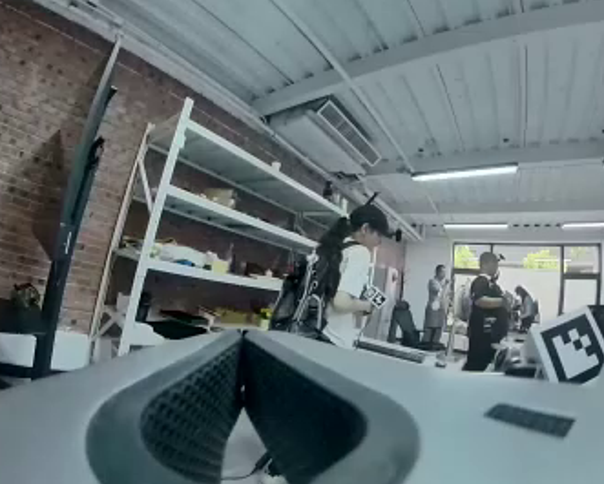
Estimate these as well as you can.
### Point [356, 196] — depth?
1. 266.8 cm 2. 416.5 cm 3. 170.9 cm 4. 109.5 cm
2. 416.5 cm

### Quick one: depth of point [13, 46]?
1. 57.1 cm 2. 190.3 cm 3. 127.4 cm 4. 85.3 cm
4. 85.3 cm

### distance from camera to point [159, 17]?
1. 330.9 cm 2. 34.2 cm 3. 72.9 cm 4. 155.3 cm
4. 155.3 cm

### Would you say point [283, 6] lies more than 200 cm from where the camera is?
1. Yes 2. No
2. No

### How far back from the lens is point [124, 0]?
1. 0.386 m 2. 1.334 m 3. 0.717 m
2. 1.334 m

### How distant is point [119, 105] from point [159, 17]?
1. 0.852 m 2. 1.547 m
1. 0.852 m

